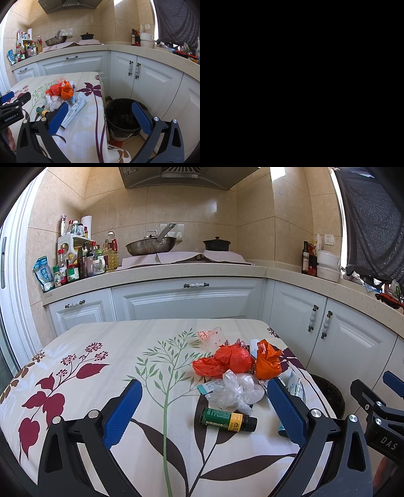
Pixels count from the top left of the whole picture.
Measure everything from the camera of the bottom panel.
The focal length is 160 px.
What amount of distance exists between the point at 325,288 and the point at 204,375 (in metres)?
0.563

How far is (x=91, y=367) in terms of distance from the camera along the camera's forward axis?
27.4 centimetres

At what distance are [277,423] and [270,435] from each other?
2.4cm

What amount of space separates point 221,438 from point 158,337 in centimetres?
30.4

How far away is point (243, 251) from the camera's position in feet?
3.741

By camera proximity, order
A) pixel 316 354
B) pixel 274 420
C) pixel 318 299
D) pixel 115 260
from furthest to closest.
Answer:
pixel 115 260, pixel 316 354, pixel 318 299, pixel 274 420

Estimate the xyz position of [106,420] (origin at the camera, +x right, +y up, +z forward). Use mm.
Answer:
(-52, -45, 62)

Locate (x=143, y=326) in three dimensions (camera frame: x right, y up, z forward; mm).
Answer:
(-193, 34, 464)

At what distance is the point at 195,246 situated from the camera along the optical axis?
111.1 cm

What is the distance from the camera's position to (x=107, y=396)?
21.2 cm

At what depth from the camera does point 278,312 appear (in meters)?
0.779

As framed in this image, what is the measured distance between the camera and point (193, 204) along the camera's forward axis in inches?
36.64

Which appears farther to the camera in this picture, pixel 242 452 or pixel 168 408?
pixel 168 408

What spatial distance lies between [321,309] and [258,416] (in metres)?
0.561

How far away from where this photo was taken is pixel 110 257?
0.748 m

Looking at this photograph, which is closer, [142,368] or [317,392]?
[317,392]

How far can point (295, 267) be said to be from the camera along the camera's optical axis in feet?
2.893
